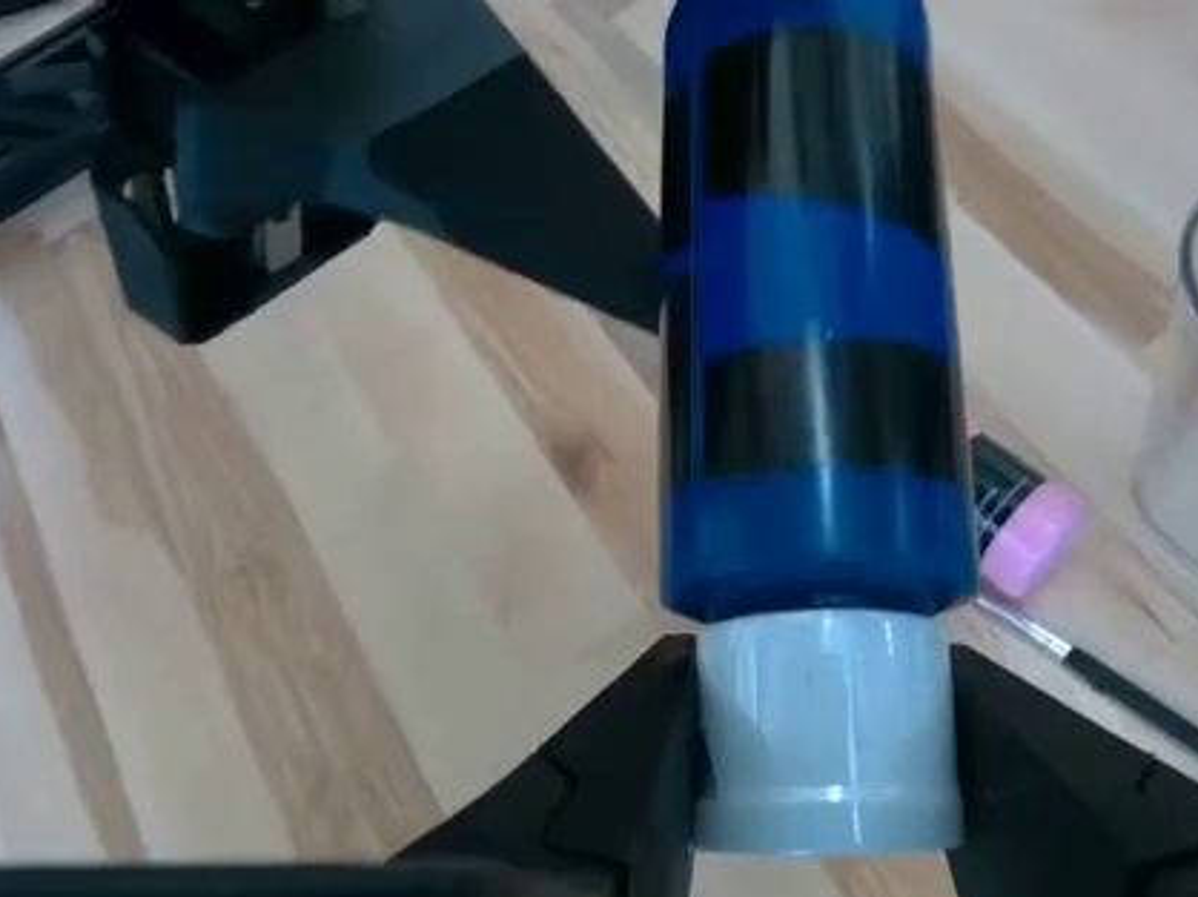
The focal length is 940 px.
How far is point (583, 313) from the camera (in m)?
0.35
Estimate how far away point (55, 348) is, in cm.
39.3
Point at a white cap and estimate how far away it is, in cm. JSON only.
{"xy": [821, 752], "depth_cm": 8.7}
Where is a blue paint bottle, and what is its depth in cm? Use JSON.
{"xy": [798, 316], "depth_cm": 9.6}
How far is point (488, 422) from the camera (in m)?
0.34
